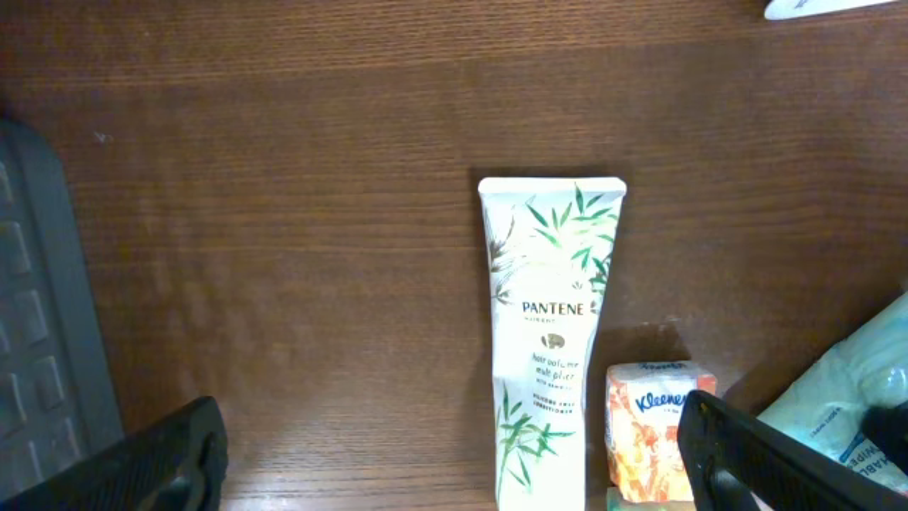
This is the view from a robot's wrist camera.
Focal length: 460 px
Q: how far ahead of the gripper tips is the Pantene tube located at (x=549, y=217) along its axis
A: 15.3 centimeters
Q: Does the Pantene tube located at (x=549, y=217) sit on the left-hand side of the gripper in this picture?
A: Nope
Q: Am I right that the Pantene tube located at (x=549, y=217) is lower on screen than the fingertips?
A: Nope
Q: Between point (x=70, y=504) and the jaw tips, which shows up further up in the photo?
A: The jaw tips
